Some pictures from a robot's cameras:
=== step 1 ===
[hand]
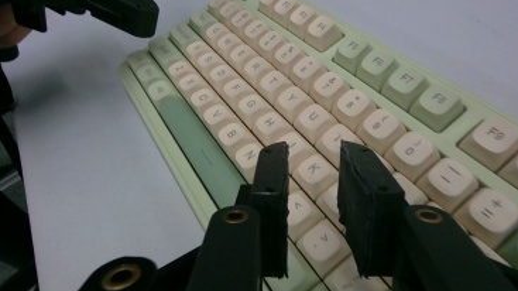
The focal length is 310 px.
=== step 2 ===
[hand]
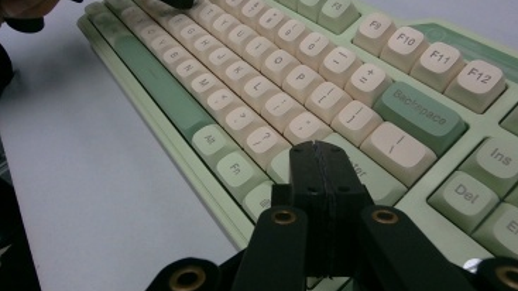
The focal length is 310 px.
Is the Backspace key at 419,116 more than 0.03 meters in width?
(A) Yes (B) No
(B)

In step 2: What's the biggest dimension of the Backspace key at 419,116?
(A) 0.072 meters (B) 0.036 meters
(B)

